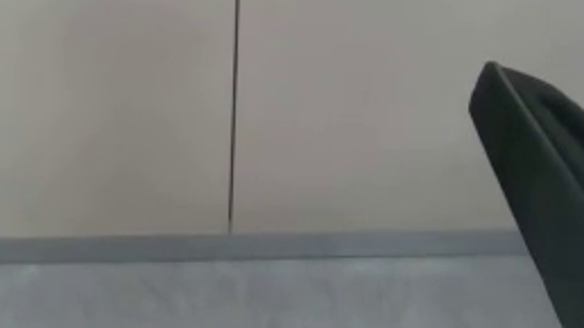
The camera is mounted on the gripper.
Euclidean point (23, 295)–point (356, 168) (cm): 42.0
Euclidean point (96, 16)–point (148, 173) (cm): 19.1
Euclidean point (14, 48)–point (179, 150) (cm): 19.0
